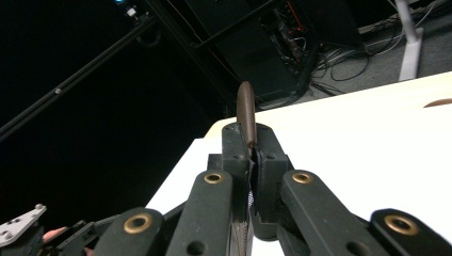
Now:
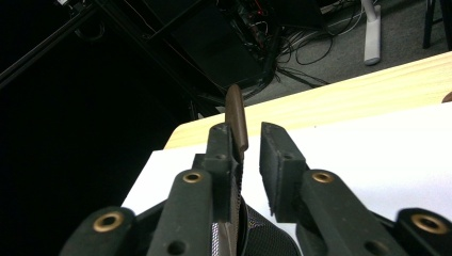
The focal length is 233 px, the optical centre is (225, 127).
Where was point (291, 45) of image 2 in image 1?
[327, 61]
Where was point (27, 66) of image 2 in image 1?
[99, 64]
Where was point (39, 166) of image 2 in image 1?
[97, 147]
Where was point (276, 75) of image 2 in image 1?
[309, 88]
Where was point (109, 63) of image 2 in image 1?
[160, 66]
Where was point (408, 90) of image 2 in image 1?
[400, 101]
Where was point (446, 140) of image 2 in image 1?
[411, 133]
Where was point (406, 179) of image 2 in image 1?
[379, 157]
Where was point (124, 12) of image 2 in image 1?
[178, 23]
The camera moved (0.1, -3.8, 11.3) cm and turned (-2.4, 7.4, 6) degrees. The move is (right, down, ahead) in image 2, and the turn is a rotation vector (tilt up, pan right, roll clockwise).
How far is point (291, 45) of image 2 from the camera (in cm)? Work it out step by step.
Match in image 1: (327, 61)
Lens distortion: small
Without the rotation = (327, 61) rotated by (2.4, -7.4, -6) degrees = (286, 45)
Shift in x = 286 - 291 = -5 px, too small to triangulate
Depth ≈ 177.9 cm
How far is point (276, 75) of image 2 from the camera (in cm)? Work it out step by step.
Match in image 1: (309, 88)
Lens distortion: small
Without the rotation = (309, 88) rotated by (2.4, -7.4, -6) degrees = (272, 73)
Shift in x = 272 - 276 = -4 px, too small to triangulate
Depth ≈ 164.6 cm
